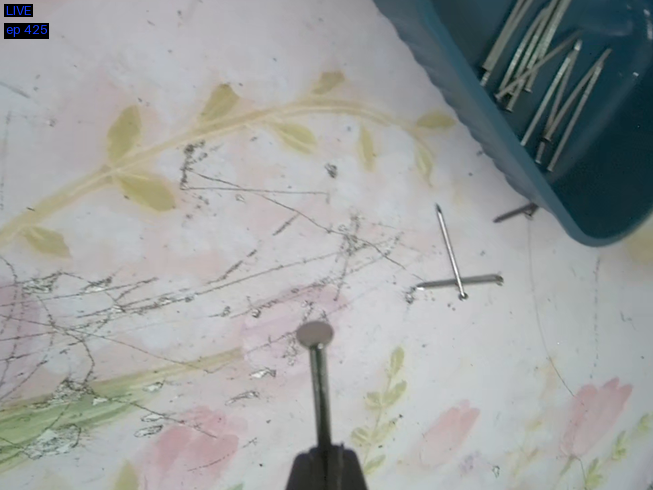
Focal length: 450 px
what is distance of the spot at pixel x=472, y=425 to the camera Around 41.1 centimeters.
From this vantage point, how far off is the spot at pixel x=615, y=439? Around 54.3 centimeters.
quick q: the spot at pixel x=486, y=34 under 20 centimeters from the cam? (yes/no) No.
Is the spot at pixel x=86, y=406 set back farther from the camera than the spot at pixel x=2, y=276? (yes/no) Yes.
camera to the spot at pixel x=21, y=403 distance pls Around 23.5 centimeters.
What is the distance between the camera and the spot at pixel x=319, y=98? Around 23.3 centimeters.
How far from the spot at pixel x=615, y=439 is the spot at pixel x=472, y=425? Around 25.4 centimeters.
